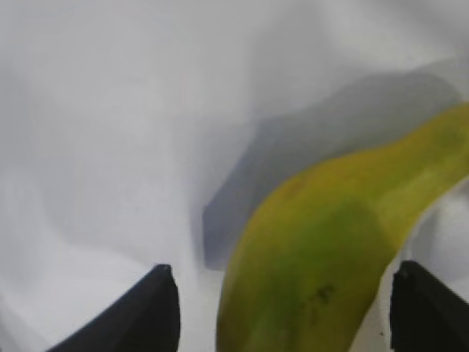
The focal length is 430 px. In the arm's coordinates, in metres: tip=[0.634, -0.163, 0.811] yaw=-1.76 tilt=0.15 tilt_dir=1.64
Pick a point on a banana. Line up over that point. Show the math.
Banana: pixel (316, 247)
Going straight down, the gripper lands at: (282, 276)
Offset right in the image ~ 0.010 m
Offset up in the image ~ 0.023 m
Image right, in the arm's axes = (cos(yaw), sin(yaw)) = (cos(-1.76), sin(-1.76)) = (-0.188, -0.982)
Image up, in the arm's axes = (-sin(yaw), cos(yaw)) = (0.982, -0.188)
Move = offset right * image right + offset up * image up = 0.010 * (-0.188, -0.982) + 0.023 * (0.982, -0.188) = (0.021, -0.014) m
New position = tip + move = (0.634, -0.163) + (0.021, -0.014) = (0.655, -0.177) m
Distance to move = sqrt(0.021**2 + (-0.014)**2) = 0.025 m
Lined up already (within 0.02 m)? 0.025 >= 0.02, so no
